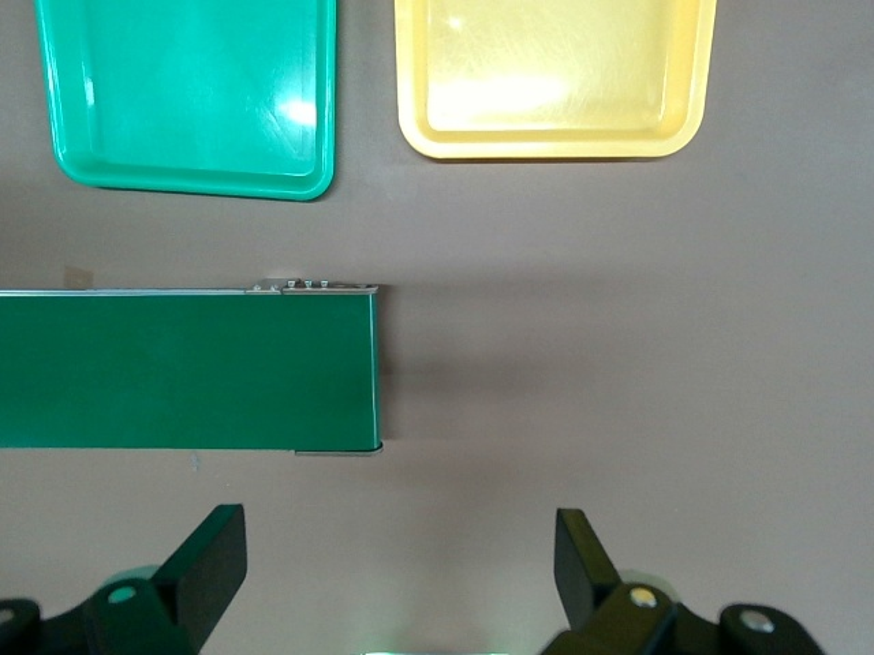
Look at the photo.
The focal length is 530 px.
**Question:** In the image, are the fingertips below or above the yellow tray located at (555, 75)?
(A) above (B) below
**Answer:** (B)

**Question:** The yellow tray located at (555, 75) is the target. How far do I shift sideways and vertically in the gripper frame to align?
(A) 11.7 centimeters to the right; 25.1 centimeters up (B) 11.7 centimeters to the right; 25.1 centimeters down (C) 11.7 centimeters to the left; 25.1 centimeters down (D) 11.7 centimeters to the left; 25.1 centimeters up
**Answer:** (A)

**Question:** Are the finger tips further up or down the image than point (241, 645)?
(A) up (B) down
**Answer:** (A)

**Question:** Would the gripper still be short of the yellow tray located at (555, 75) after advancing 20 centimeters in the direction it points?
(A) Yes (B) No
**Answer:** (A)

